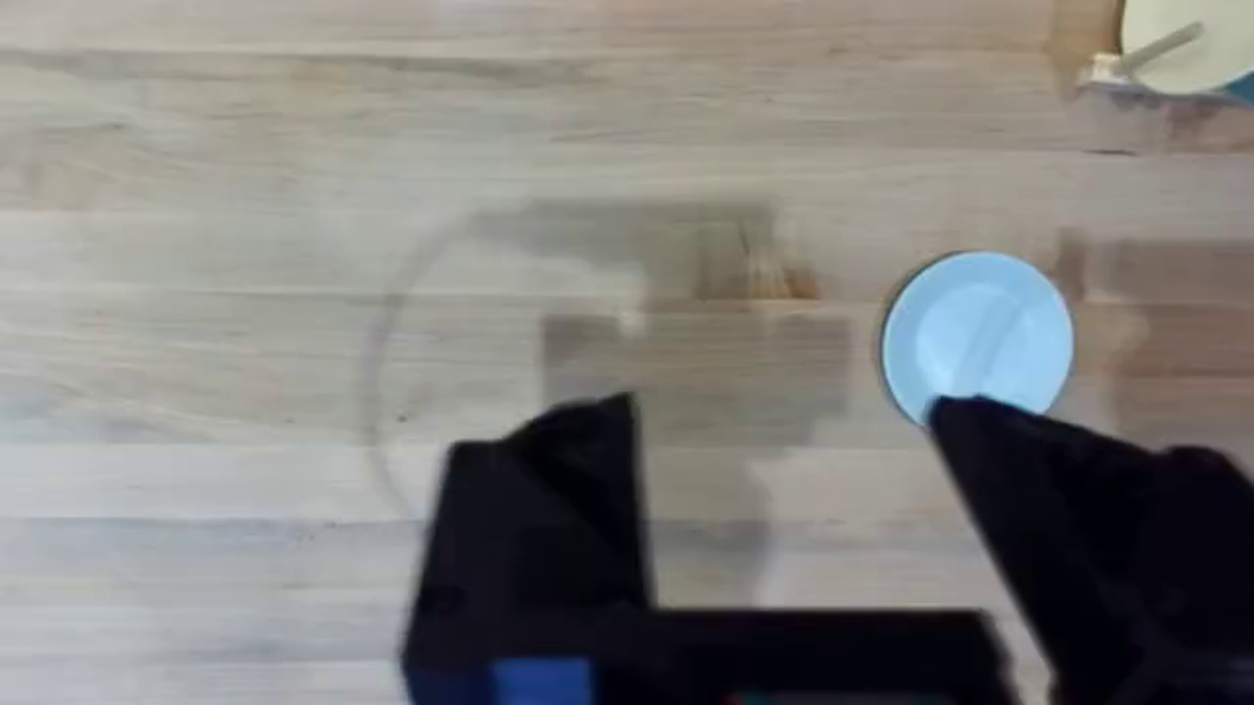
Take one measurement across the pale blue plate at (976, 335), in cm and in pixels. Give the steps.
True size ≈ 11.8 cm
Edges: (878, 345), (1073, 325)
Apparent size = √((1073 - 878)² + (345 - 325)²) = 196 px
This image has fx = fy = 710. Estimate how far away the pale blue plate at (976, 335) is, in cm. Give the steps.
Distance = focal length · true size / apparent size = 710 · 11.8 / 196 = 42.7 cm
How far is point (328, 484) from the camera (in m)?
0.437
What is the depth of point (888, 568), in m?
0.451
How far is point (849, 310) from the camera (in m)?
0.434
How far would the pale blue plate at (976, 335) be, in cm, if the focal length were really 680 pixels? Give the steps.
Distance = focal length · true size / apparent size = 680 · 11.8 / 196 = 40.9 cm
